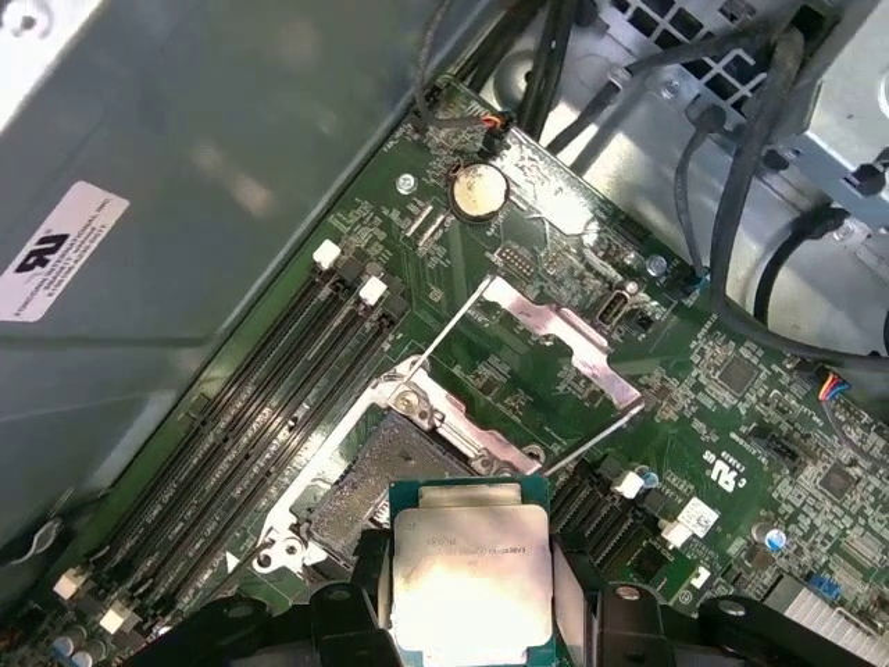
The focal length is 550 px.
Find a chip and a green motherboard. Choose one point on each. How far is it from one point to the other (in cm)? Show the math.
Chip: pixel (739, 374), depth: about 21.3 cm
Green motherboard: pixel (729, 441), depth: about 21.4 cm
Offset in the image plane: about 2.6 cm
Depth offset = 21.4 - 21.3 = 0.1 cm
Distance = sqrt(offset in the image plane^2 + depth offset^2) = sqrt(2.6^2 + 0.1^2) = 2.6 cm
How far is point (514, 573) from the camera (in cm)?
15.0
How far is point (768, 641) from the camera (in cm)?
9.5
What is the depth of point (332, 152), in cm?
18.0
